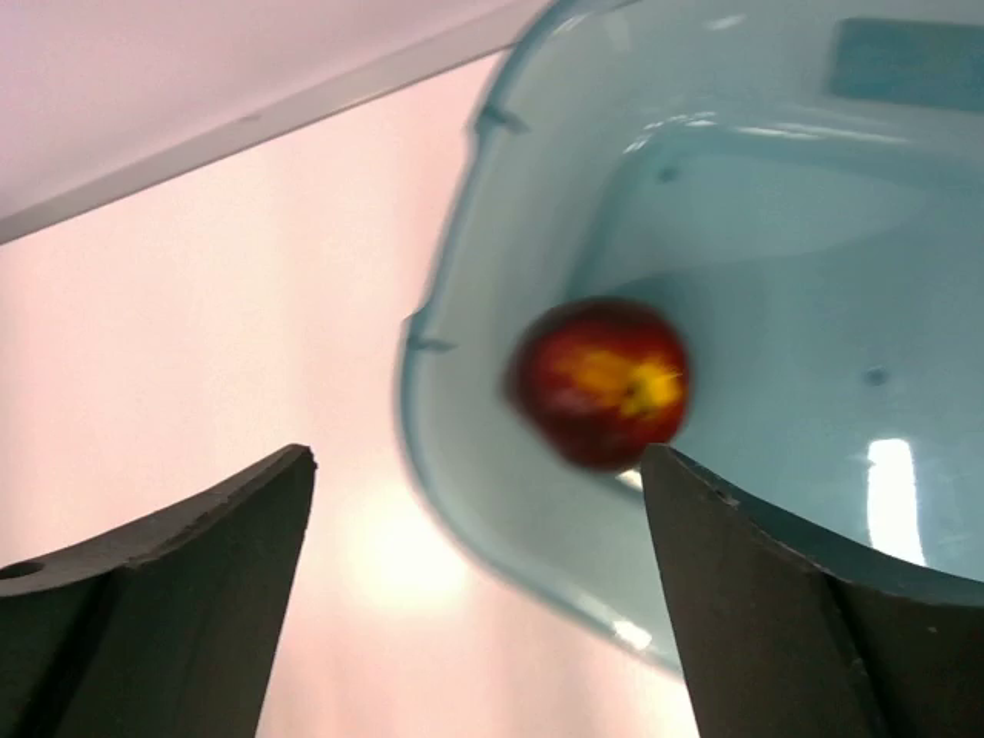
### check: width of the dark red apple at x=595, y=375 < 10 centimeters?
A) Yes B) No
A) Yes

### Give the depth of the dark red apple at x=595, y=375 relative to the camera.
A) 13.8 centimeters B) 24.2 centimeters
B) 24.2 centimeters

